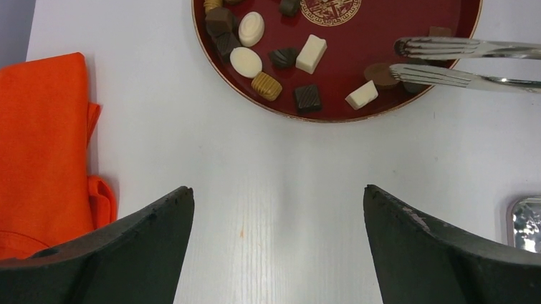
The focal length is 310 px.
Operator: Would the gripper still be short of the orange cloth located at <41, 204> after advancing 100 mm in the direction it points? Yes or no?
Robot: no
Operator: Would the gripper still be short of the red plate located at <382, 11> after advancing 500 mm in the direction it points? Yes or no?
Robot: no
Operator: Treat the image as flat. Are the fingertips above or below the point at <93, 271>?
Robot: In the image, the fingertips are above the point at <93, 271>.
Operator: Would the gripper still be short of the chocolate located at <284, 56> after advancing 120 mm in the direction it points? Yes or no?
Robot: yes
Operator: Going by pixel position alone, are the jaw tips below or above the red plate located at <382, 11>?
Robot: In the frame, the jaw tips are below the red plate located at <382, 11>.
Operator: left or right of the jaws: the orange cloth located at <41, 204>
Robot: My answer: left.
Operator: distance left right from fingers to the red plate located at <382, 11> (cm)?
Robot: I'd say 11.5 cm to the right.
